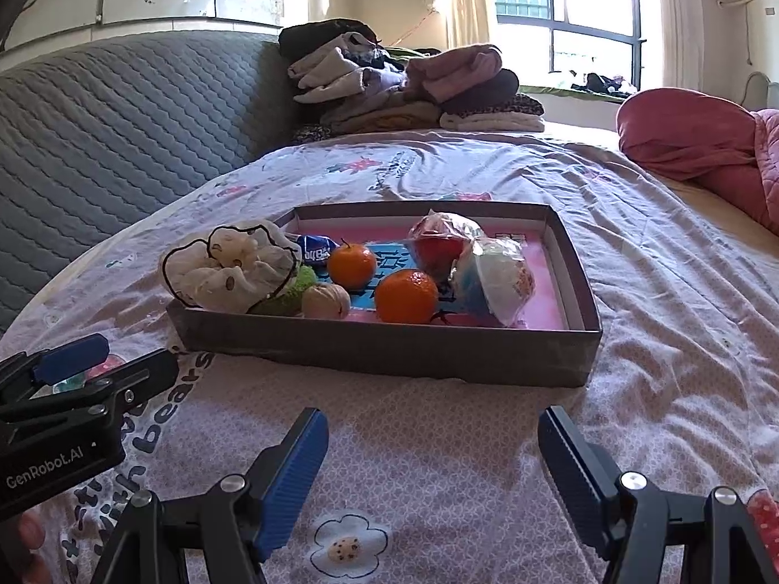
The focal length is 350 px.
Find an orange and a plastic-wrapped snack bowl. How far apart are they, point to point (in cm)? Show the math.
Orange: pixel (405, 296), depth ≈ 21.2 cm
Plastic-wrapped snack bowl: pixel (494, 283), depth ≈ 18.8 cm
Offset across the image ≈ 5.1 cm
Depth offset = 21.2 - 18.8 = 2.4 cm
Straight-line distance = √(offset across the image² + depth offset²) = √(5.1² + 2.4²) = 5.6 cm
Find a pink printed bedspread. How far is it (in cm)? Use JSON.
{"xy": [722, 378], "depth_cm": 16.4}
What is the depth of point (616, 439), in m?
0.147
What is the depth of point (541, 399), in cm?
17.6
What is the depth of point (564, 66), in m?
2.528
